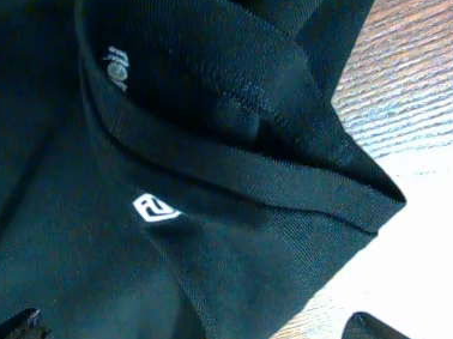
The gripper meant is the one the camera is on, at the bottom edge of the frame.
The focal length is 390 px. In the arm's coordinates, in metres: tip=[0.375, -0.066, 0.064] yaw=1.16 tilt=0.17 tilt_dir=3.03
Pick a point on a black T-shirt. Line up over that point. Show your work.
Black T-shirt: at (186, 226)
Spot straight below the gripper: (200, 260)
Error right in the picture ≈ -0.004 m
Error up in the picture ≈ 0.012 m
Picture right, in the arm's axes = (cos(yaw), sin(yaw)) = (cos(1.16), sin(1.16)) = (0.399, 0.917)
Picture up, in the arm's axes = (-sin(yaw), cos(yaw)) = (-0.917, 0.399)
Move = error right · picture right + error up · picture up = -0.004 · (0.399, 0.917) + 0.012 · (-0.917, 0.399) = (-0.013, 0.001) m
Goal = tip + move = (0.375, -0.066) + (-0.013, 0.001) = (0.362, -0.065) m
Distance to move = √((-0.013)² + 0.001²) = 0.013 m
Already lined up (within 0.02 m)? 0.013 < 0.02, so yes
